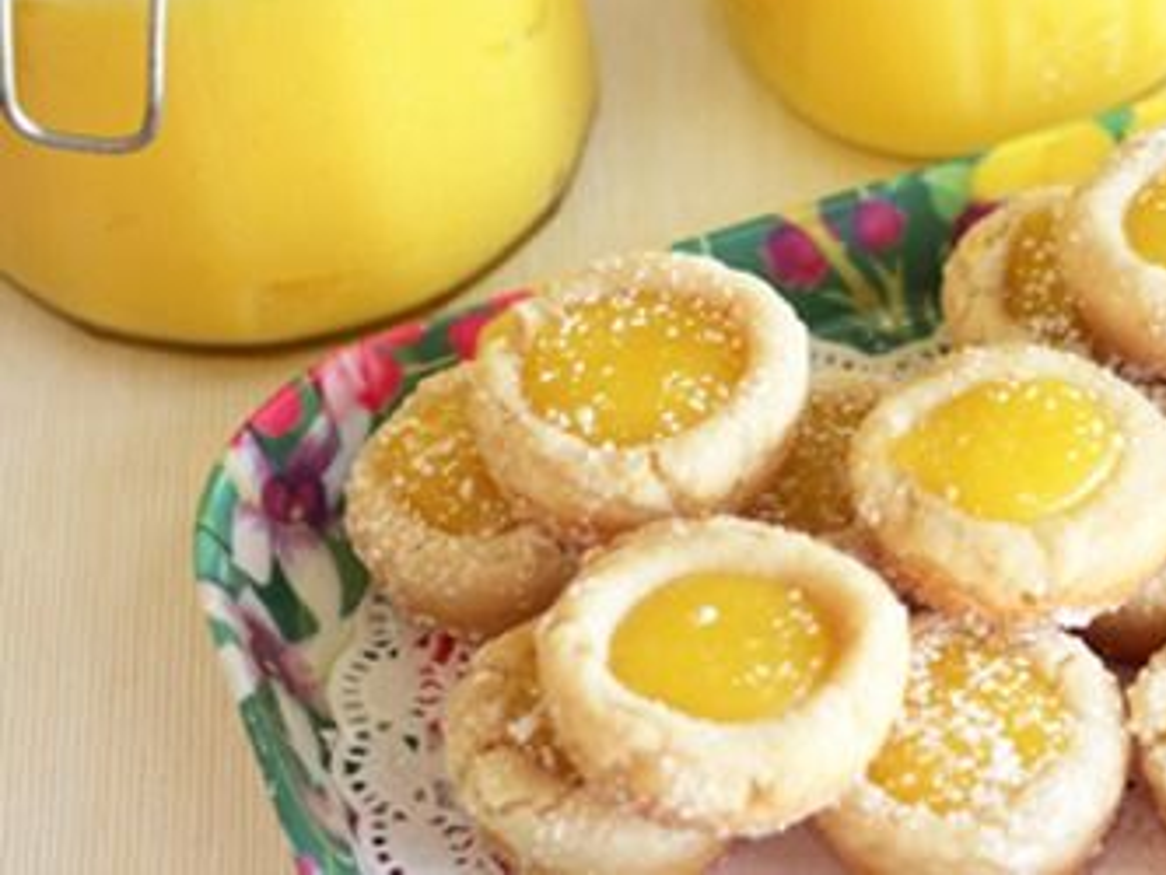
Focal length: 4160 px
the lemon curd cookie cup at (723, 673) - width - 0.048 m
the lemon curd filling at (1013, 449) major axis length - 0.031 m
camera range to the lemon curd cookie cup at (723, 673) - 0.544 m
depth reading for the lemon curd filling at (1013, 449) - 0.568 m
